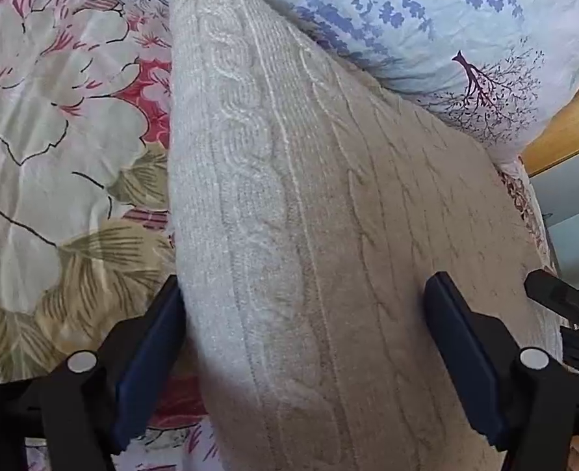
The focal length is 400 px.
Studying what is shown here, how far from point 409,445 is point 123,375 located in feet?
0.247

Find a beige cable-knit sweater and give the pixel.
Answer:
(313, 252)

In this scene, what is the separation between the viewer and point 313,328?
94 mm

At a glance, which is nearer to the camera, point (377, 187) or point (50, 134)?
point (50, 134)

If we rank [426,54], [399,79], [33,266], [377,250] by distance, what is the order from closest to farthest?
[33,266] → [377,250] → [426,54] → [399,79]

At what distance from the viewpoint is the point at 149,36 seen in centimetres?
14.5

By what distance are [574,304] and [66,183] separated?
251 mm

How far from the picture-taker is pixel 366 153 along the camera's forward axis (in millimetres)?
137

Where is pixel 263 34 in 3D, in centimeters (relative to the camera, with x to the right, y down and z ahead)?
(-1.0, -7.4, 13.4)

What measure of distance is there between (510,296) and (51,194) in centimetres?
21.0

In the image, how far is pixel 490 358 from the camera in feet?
0.262

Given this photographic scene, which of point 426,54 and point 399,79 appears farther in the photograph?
point 399,79

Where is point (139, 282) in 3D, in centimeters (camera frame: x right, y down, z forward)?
(-4.6, 1.5, 11.7)

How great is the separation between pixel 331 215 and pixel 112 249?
66 mm

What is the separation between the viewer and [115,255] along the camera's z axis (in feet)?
0.374

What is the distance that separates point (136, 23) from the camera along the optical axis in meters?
0.141

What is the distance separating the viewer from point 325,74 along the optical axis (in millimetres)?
145

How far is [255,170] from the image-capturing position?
10.6 centimetres
